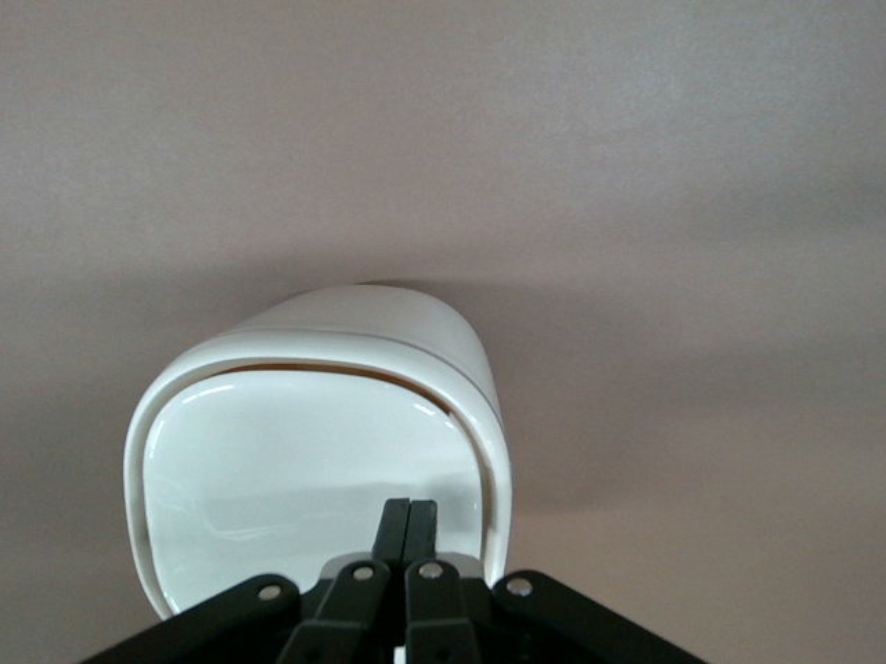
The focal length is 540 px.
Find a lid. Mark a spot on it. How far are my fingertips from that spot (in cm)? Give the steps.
Where the fingertips would meet: pixel (415, 516), depth ≈ 15.5 cm
Lid: pixel (272, 469), depth ≈ 16.6 cm
Forward = object depth - fingertip depth = 16.6 - 15.5 = 1.1 cm
Right of the fingertips ≈ -4.6 cm
Down from the fingertips ≈ -1.1 cm
Straight-line distance = √(forward² + right² + down²) = √(1.1² + (-4.6)² + (-1.1)²) = 4.9 cm
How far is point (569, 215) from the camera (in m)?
0.275
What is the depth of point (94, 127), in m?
0.273
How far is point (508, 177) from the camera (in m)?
0.271
